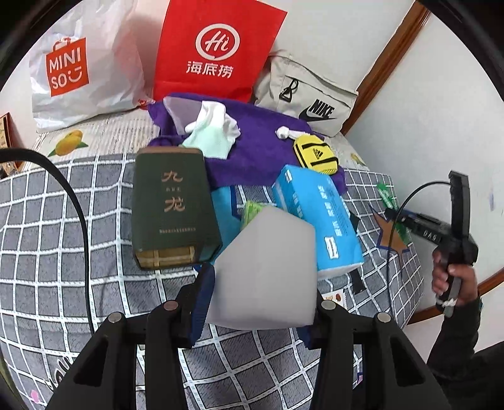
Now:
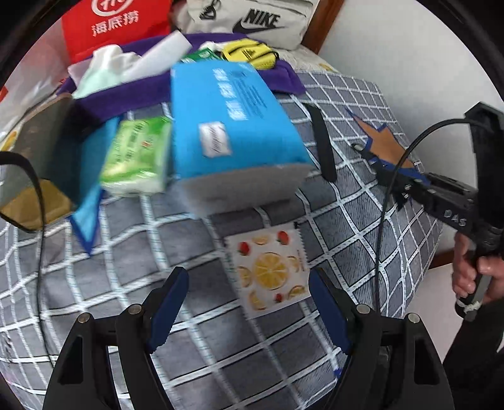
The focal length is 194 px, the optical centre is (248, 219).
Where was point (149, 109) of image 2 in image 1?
[254, 189]
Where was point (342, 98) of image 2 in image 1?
[367, 195]
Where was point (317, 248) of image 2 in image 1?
[351, 304]
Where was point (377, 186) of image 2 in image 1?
[383, 267]
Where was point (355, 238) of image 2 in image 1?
[369, 298]
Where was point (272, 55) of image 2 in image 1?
[335, 162]
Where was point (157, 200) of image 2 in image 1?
hidden
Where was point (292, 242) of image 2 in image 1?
[341, 300]
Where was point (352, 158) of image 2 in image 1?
[371, 247]
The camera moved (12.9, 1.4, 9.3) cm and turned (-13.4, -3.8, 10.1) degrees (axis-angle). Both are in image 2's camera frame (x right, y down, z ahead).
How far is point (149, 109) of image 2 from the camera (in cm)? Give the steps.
Match in image 1: (254, 189)
Lens distortion: too large to triangulate
Estimated depth: about 17.6 cm
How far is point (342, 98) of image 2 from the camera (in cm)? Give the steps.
Match in image 1: (367, 195)
Lens distortion: too large to triangulate
Estimated depth: about 27.3 cm
